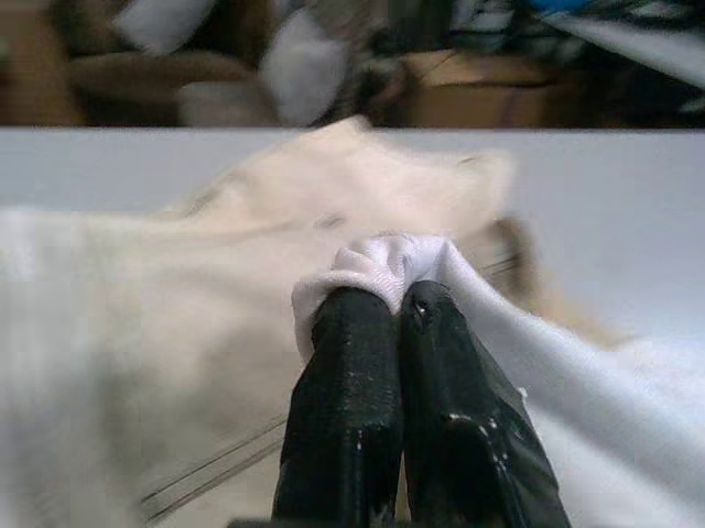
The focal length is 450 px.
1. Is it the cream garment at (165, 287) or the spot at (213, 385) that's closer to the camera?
The spot at (213, 385)
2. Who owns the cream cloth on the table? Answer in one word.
Unknown
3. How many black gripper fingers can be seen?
There are two black gripper fingers.
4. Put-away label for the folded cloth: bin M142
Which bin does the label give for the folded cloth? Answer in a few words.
Bin M142
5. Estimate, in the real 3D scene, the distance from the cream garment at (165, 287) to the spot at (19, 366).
~70 millimetres
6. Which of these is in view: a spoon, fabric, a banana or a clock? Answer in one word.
Fabric
